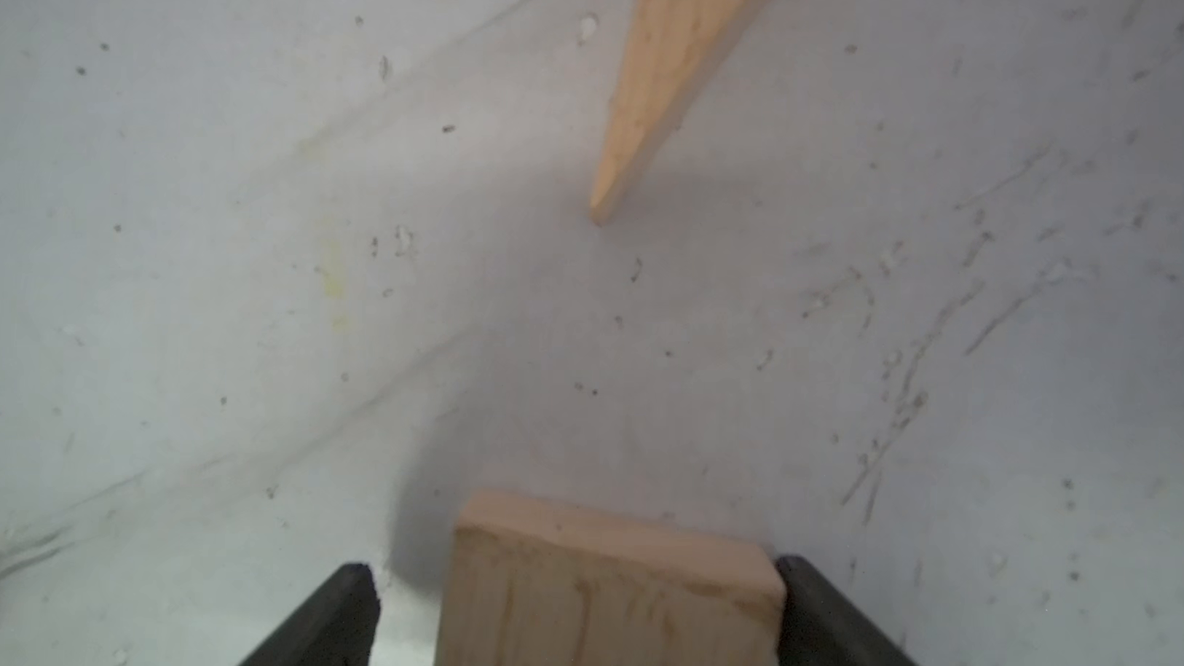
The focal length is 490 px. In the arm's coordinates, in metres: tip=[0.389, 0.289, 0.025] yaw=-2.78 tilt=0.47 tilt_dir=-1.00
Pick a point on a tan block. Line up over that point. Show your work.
Tan block: at (604, 629)
Spot straight below the gripper: (571, 590)
Offset right in the image ≈ 0.007 m
Offset up in the image ≈ -0.005 m
Image right, in the arm's axes = (cos(yaw), sin(yaw)) = (cos(-2.78), sin(-2.78)) = (-0.935, -0.354)
Image up, in the arm's axes = (-sin(yaw), cos(yaw)) = (0.354, -0.935)
Move = offset right × image right + offset up × image up = 0.007 × (-0.935, -0.354) + (-0.005) × (0.354, -0.935) = (-0.008, 0.002) m
Target = tip + move = (0.389, 0.289) + (-0.008, 0.002) = (0.381, 0.291) m
Length of the move = √((-0.008)² + 0.002²) = 0.008 m
Lined up to begin with (within 0.02 m)? 0.008 < 0.02, so yes
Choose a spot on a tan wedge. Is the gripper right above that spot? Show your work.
Tan wedge: at (692, 18)
Spot straight below the gripper: (571, 590)
Offset right in the image ≈ 0.022 m
Offset up in the image ≈ 0.100 m
Image right, in the arm's axes = (cos(yaw), sin(yaw)) = (cos(-2.78), sin(-2.78)) = (-0.935, -0.354)
Image up, in the arm's axes = (-sin(yaw), cos(yaw)) = (0.354, -0.935)
Move = offset right × image right + offset up × image up = 0.022 × (-0.935, -0.354) + 0.100 × (0.354, -0.935) = (0.015, -0.101) m
Target = tip + move = (0.389, 0.289) + (0.015, -0.101) = (0.404, 0.188) m
Length of the move = √(0.015² + (-0.101)²) = 0.102 m
Lined up (within 0.02 m)? 0.102 ≥ 0.02, so no
